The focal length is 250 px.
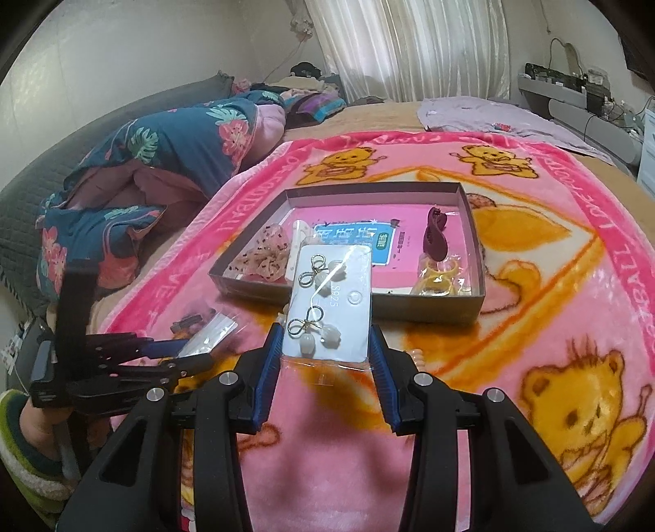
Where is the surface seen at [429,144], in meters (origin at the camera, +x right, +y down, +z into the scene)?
(0.275, -0.327, 0.563)

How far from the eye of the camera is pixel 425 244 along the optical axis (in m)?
0.274

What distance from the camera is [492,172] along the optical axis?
39.7cm

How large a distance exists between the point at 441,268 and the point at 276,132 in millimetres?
901

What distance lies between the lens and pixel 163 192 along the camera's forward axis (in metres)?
0.552

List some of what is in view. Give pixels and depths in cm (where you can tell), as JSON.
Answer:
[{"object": "dark red hair clip", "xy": [435, 240], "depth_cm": 24.0}, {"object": "box", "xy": [430, 305], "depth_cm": 19.5}, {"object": "clear sleeve", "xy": [332, 303]}, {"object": "spotted scrunchie", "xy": [266, 256], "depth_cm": 30.4}]

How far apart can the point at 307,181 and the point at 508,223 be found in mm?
415

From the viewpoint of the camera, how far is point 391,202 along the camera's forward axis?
381 millimetres

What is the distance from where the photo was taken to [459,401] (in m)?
0.064

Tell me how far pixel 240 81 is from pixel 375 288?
2247 millimetres

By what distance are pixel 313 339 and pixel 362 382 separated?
10.0 centimetres

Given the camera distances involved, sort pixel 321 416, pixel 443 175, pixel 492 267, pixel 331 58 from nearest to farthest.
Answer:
pixel 321 416
pixel 492 267
pixel 443 175
pixel 331 58

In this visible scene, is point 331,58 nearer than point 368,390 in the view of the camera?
No

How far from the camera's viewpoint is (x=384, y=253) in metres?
0.296

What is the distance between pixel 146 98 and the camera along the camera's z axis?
1075 mm

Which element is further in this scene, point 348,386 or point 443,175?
point 443,175

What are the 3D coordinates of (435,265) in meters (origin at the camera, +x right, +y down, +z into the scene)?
(0.113, -0.003, 0.240)

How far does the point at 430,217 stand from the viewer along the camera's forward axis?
264 mm
